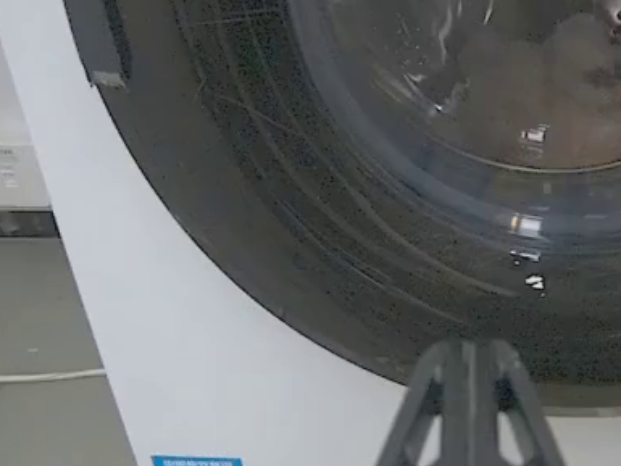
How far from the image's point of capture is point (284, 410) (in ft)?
1.855

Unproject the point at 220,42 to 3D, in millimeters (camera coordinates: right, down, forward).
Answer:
(-43, -94, 423)

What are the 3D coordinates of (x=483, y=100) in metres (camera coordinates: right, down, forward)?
(0.100, -0.077, 0.462)

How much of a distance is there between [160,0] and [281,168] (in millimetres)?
100

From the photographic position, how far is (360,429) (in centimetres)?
56.0

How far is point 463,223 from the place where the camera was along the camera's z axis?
47.4 cm

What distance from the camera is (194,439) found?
0.596 meters

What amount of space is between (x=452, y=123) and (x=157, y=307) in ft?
0.735

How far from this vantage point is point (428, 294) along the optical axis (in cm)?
45.6

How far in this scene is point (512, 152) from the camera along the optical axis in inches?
18.57

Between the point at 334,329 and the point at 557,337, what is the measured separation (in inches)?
5.20

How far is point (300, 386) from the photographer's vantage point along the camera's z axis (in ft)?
1.803

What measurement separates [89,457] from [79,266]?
370 millimetres

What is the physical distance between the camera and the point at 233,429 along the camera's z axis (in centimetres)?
58.3

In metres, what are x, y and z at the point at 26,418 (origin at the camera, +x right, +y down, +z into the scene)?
(-0.298, 0.201, 0.901)

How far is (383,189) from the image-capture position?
0.464m

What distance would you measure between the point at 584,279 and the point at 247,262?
193mm
